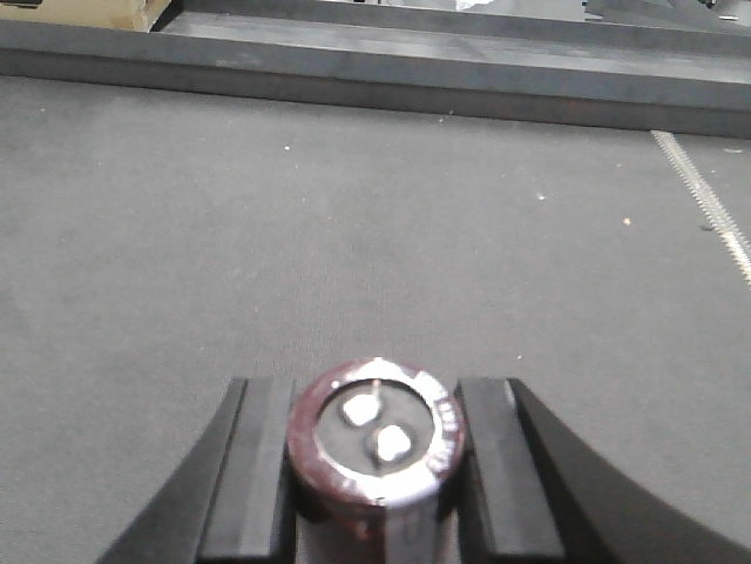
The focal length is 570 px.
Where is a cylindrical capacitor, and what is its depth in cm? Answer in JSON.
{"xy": [377, 428], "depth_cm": 9.4}
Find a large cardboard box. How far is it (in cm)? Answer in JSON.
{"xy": [126, 18], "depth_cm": 75.6}
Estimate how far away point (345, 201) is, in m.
0.633
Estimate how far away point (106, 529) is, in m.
0.367
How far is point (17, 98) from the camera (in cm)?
73.5
